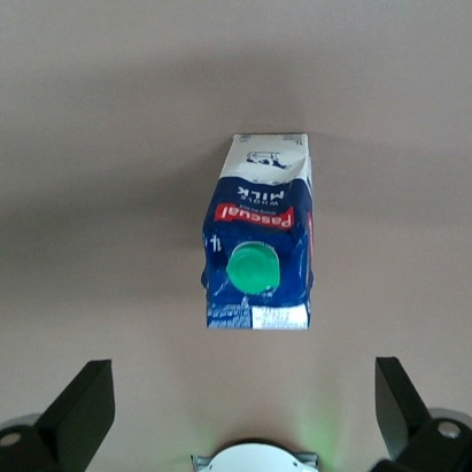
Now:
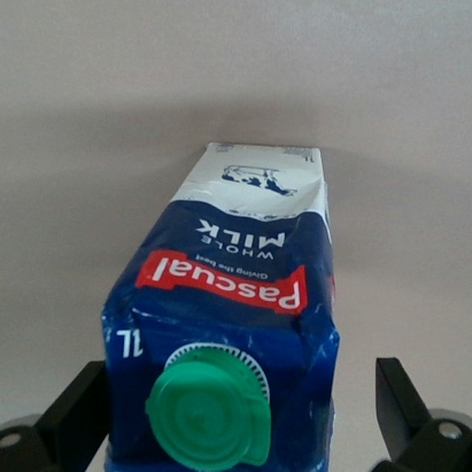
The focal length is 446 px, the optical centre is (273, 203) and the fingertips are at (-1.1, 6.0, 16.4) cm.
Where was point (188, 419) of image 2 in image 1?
[245, 272]
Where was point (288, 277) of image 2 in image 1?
[285, 212]
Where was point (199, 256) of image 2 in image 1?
[241, 205]
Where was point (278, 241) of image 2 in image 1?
[280, 195]
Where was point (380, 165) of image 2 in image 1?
[348, 141]
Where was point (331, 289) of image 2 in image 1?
[309, 218]
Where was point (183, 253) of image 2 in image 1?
[233, 204]
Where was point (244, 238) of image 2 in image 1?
[262, 195]
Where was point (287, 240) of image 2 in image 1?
[285, 195]
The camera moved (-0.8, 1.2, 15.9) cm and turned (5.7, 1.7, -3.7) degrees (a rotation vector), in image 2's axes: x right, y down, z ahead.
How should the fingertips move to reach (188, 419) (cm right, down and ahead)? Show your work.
Same point in image 1: (245, 272)
Lens distortion: small
With the camera's turn undone = (245, 272) rotated by (-5.7, -1.7, 3.7) degrees = (225, 316)
Shift in y = 316 - 419 = -103 px
Pixels from centre = 316 - 203 = 113 px
Depth = (focal length · move down - pixels from centre · move ahead) / shift = (446 · 1.2 - 113 · 15.9) / (-103) = (535.2 - 1796.7) / (-103) = -1261.5 / (-103) = 12.2 cm
Right of the camera = (x - centre x) · depth / focal length = (188 - 273) · 12.2 / 446 = -2.3 cm
Down from the camera = (y - centre y) · depth / focal length = (419 - 203) · 12.2 / 446 = 5.9 cm
Offset = (right, down, depth) - fingertips = (-2.3, 5.9, 12.2) - (-1.1, 6.0, 16.4) = (-1.2, -0.1, -4.2) cm
Is that point where the fingertips would close? maybe
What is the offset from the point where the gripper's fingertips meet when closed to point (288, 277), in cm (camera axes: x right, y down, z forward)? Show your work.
Same point in image 1: (285, 212)
Lens distortion: small
With the camera's turn undone = (285, 212) rotated by (-5.7, -1.7, 3.7) degrees = (270, 257)
Shift in y = 257 - 277 = -20 px
Pixels from centre = 257 - 203 = 54 px
Depth = (focal length · move down - pixels from centre · move ahead) / shift = (446 · 1.2 - 54 · 15.9) / (-20) = (535.2 - 858.6) / (-20) = -323.4 / (-20) = 16.2 cm
Right of the camera = (x - centre x) · depth / focal length = (288 - 273) · 16.2 / 446 = 0.5 cm
Down from the camera = (y - centre y) · depth / focal length = (277 - 203) · 16.2 / 446 = 2.7 cm
Offset = (right, down, depth) - fingertips = (0.5, 2.7, 16.2) - (-1.1, 6.0, 16.4) = (1.6, -3.3, -0.2) cm
Is that point where the fingertips would close? no
